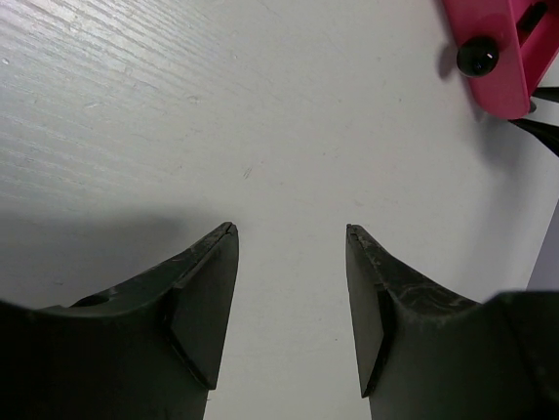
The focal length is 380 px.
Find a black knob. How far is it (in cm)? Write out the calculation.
Position in the image: (478, 54)
Endpoints: (457, 56), (498, 56)
Span in the image = 498 - 457 = 41 px
Actual span ≈ 2.9 cm
Depth = focal length × actual span / span in the image = 380 × 2.9 / 41 = 26.9 cm
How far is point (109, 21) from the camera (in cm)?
14.6
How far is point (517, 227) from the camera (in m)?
0.542
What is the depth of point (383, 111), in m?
0.273
